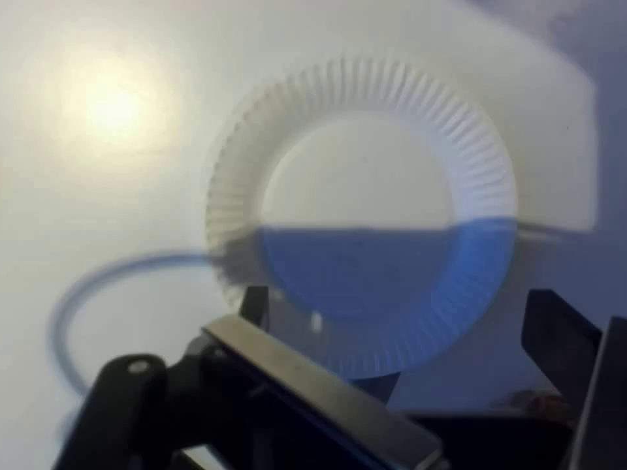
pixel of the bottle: not in frame
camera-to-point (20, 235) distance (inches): 11.7
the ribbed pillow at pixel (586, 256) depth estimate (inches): no ribbed pillow visible
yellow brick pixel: no yellow brick visible
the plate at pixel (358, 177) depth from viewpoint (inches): 13.1
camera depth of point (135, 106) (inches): 11.8
